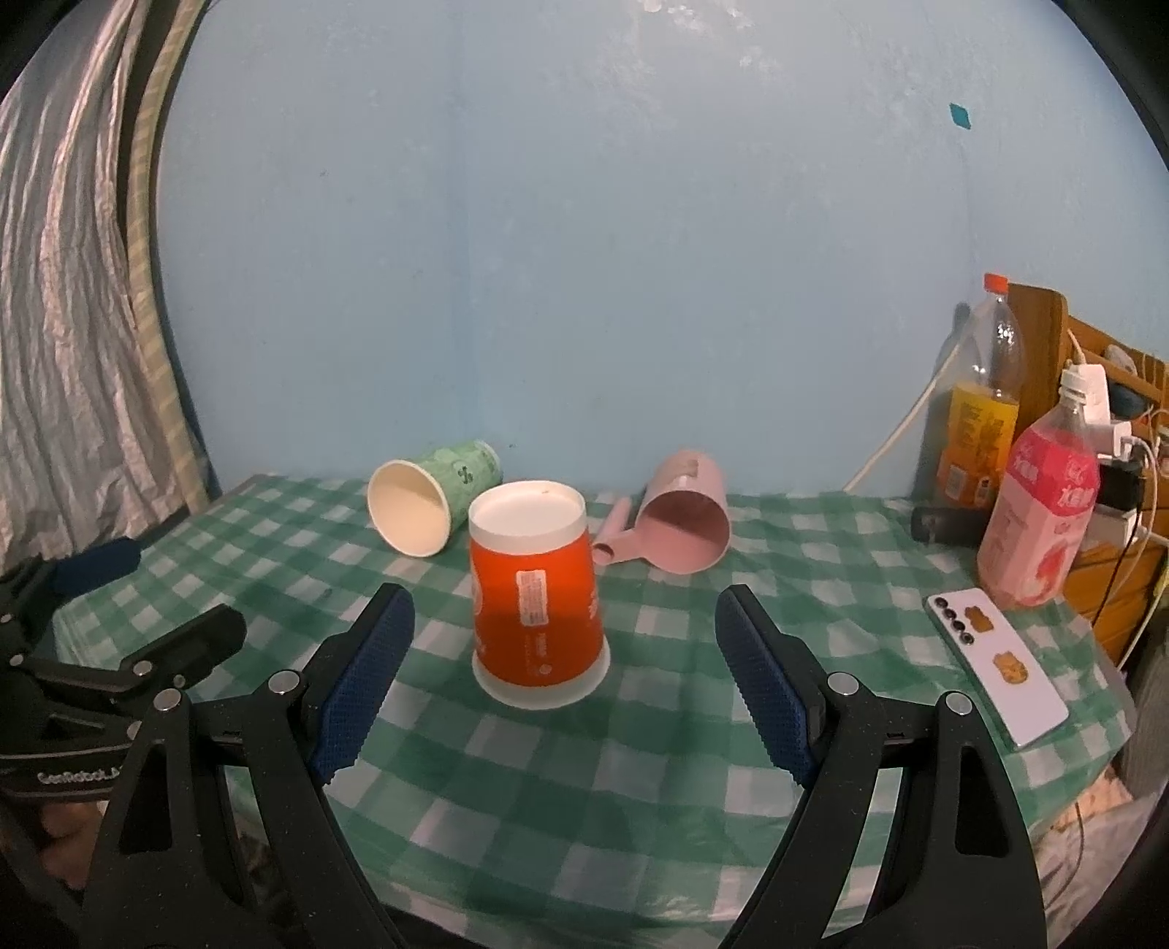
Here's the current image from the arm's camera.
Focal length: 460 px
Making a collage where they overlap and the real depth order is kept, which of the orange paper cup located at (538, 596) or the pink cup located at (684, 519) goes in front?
the orange paper cup
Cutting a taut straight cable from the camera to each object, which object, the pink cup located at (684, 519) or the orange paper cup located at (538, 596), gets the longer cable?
the pink cup
